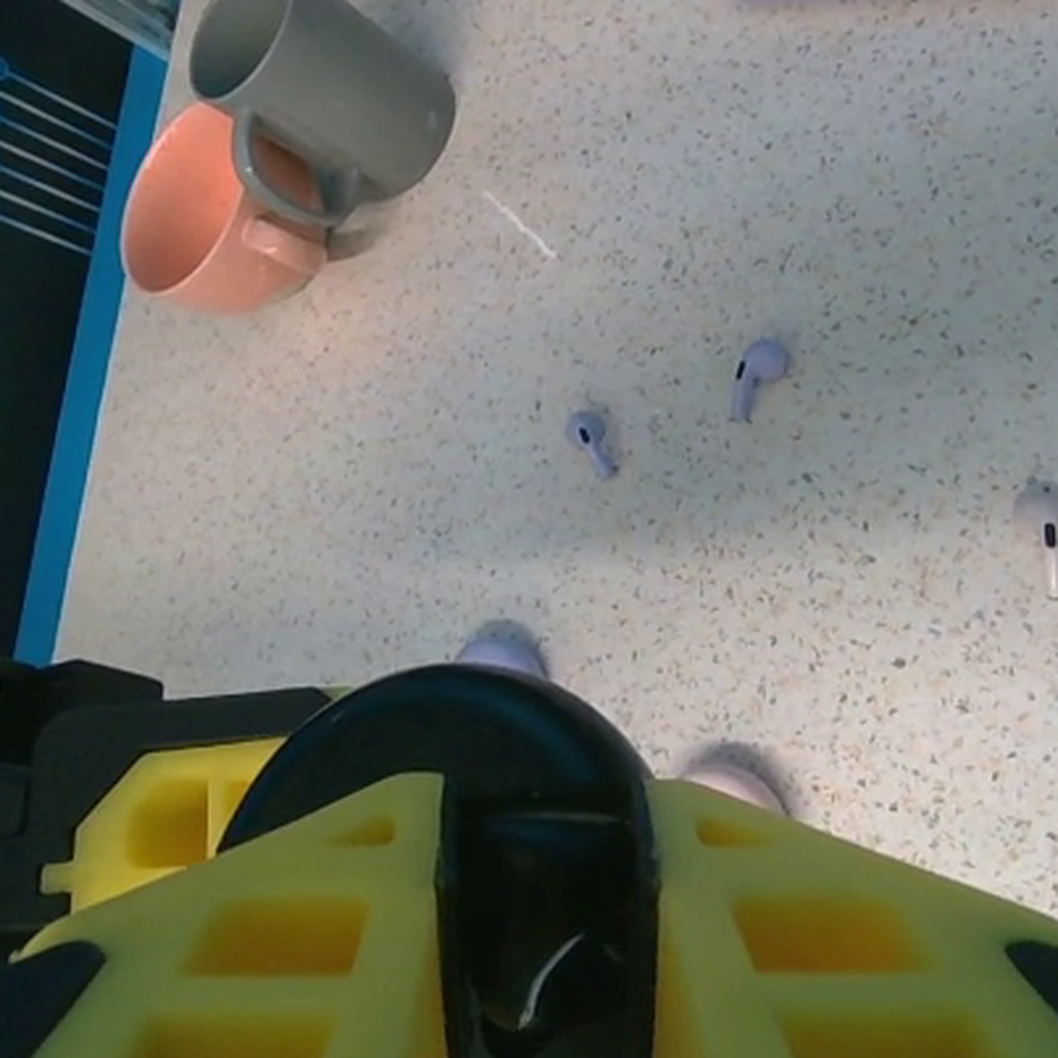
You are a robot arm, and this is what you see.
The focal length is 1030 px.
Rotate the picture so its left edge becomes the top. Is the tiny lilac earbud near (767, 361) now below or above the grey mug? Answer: below
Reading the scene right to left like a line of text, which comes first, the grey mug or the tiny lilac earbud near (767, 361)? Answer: the tiny lilac earbud
